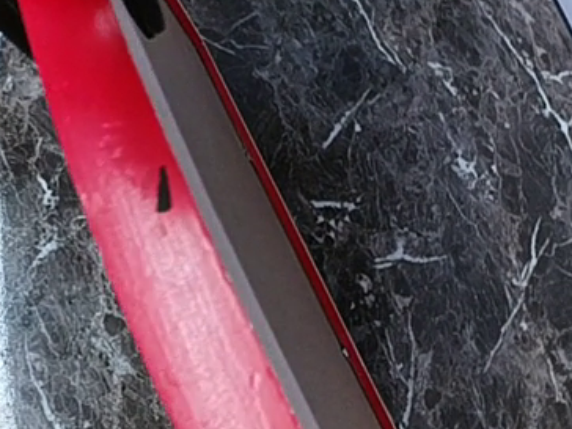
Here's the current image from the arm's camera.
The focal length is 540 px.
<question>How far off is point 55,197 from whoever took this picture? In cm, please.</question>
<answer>40.1</answer>
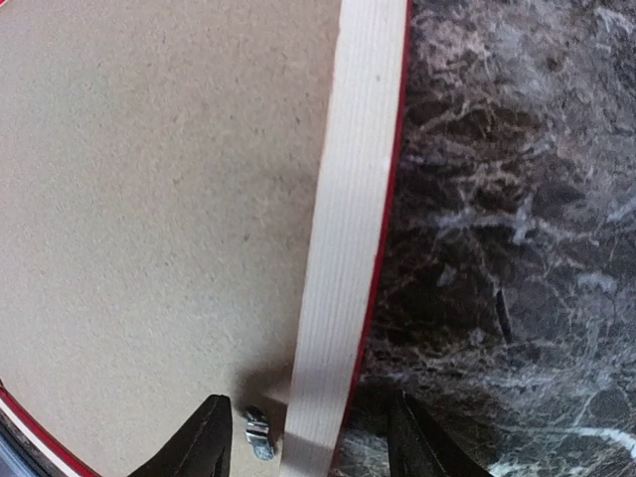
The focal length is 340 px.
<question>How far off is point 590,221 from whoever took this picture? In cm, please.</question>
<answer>7.3</answer>
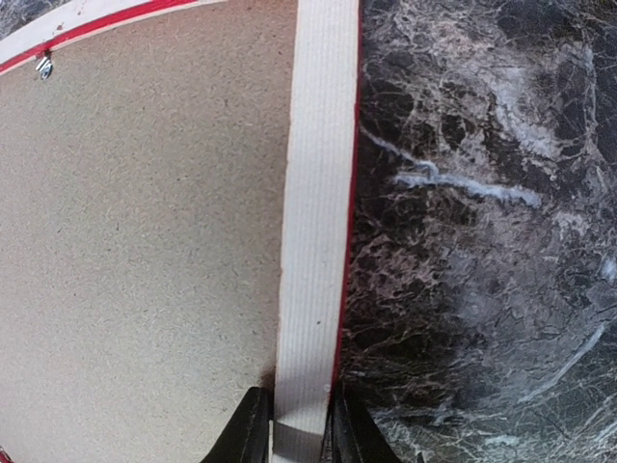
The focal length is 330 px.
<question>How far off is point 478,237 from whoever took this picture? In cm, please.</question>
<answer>8.8</answer>
